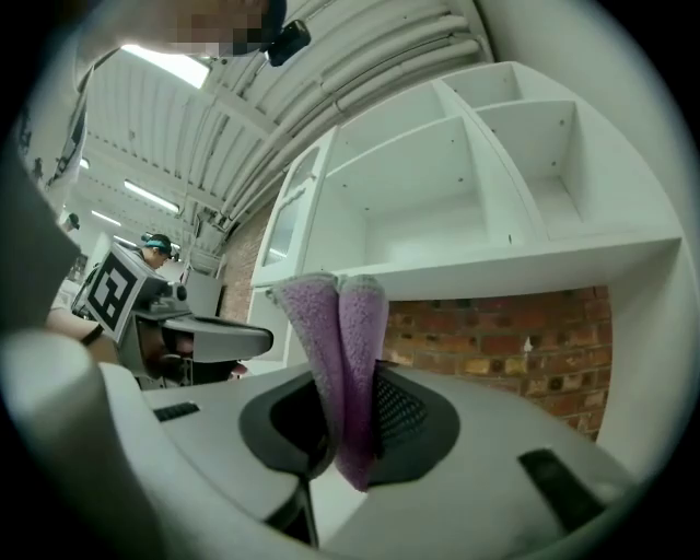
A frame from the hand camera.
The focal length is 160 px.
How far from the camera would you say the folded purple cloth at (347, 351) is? 0.083 m
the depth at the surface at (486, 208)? 0.311 m
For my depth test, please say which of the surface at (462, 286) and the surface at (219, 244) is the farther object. the surface at (219, 244)
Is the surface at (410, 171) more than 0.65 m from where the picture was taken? no
